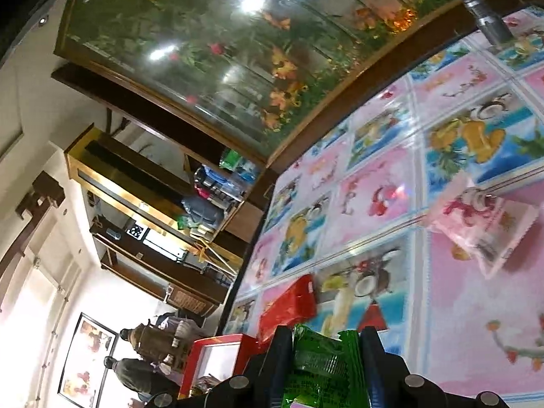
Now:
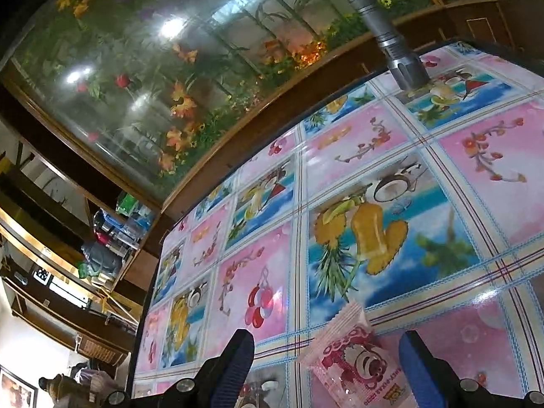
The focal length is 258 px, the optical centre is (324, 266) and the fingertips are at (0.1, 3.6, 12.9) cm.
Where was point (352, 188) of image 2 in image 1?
[459, 112]
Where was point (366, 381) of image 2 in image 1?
[482, 213]
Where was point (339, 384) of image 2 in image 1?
[461, 222]
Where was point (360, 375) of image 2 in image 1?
[476, 209]
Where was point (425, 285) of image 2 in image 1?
[521, 166]
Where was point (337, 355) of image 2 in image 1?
[457, 202]
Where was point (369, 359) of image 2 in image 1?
[483, 196]
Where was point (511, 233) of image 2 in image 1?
out of view
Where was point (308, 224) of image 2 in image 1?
[424, 139]
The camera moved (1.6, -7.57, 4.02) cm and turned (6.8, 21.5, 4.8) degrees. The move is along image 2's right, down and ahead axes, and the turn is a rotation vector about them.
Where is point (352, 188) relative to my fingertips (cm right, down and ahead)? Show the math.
Same point in image 1: (459, 112)
Lens distortion: too large to triangulate
Estimated depth: about 23.7 cm
Right of the camera: about 2.7 cm
Down from the camera: about -7.5 cm
Offset = (right, down, depth) - fingertips = (2.7, -7.5, 23.7) - (0.1, 3.6, 12.9) = (2.6, -11.1, 10.8) cm
Would the fingertips close on that exact spot? no
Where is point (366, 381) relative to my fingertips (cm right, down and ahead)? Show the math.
Same point in image 1: (482, 213)
Lens distortion: too large to triangulate
Estimated depth: about 11.7 cm
Right of the camera: about 2.1 cm
Down from the camera: about 5.6 cm
Offset = (right, down, depth) - fingertips = (2.1, 5.6, 11.7) - (0.1, 3.6, 12.9) = (2.0, 2.0, -1.2) cm
Would the fingertips close on that exact spot? maybe
